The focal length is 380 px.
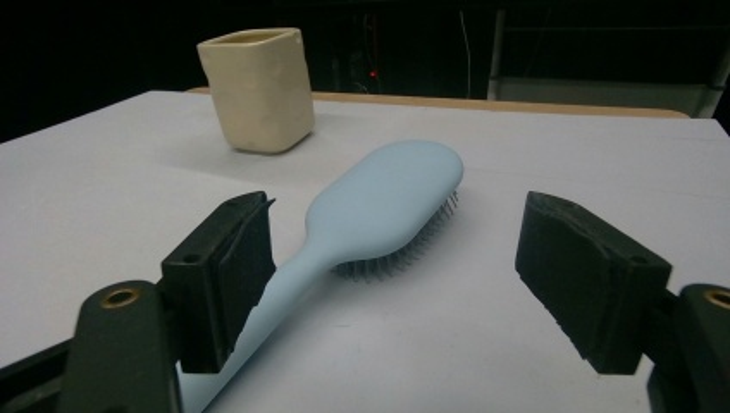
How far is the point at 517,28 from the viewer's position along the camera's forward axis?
54.86 inches

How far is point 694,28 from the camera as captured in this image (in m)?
1.183

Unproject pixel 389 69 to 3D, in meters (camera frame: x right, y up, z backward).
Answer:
(0.121, 0.647, -1.770)

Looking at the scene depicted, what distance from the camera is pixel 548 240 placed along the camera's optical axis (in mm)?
87

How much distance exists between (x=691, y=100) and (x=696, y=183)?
137.6 cm

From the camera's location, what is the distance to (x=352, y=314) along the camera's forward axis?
0.652 ft

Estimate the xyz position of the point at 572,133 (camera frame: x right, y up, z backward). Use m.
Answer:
(0.200, 0.070, -0.359)

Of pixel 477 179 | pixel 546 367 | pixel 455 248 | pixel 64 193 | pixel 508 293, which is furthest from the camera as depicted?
pixel 64 193

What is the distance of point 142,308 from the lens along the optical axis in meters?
0.062

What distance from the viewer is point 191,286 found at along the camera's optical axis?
67mm

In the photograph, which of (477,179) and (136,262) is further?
(477,179)

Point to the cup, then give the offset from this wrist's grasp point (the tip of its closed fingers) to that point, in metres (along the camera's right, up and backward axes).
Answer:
(257, 85), offset (-0.105, 0.115, -0.222)

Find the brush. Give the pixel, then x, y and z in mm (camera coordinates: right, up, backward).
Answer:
[379,202], at (9, 2, -213)

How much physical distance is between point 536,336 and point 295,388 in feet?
0.379

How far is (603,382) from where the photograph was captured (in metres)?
0.157

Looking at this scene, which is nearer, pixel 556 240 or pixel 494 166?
pixel 556 240

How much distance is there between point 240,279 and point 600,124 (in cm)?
40.2

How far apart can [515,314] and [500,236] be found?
2.50 inches

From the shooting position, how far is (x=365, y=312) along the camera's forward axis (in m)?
0.199
